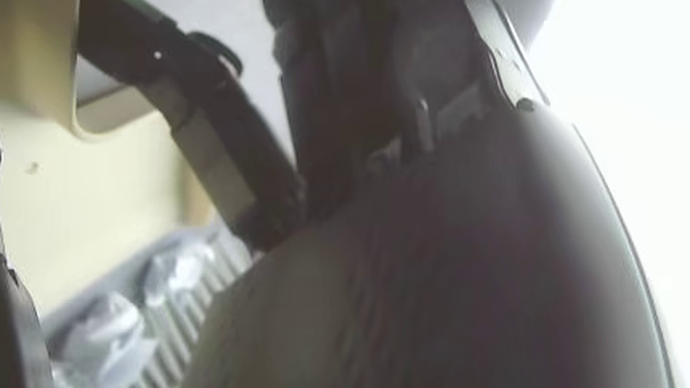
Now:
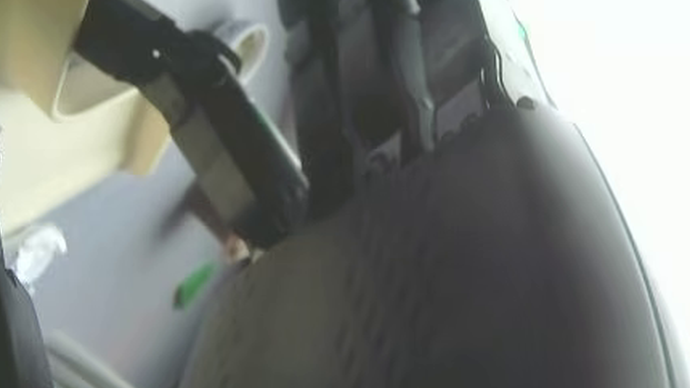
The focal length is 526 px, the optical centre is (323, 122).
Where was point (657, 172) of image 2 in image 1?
out of view
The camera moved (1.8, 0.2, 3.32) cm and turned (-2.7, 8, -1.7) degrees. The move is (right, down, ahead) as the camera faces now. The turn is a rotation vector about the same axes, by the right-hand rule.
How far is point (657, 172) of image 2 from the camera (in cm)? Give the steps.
Same point in image 1: out of view, so can't triangulate
Estimated depth ≈ 31.3 cm
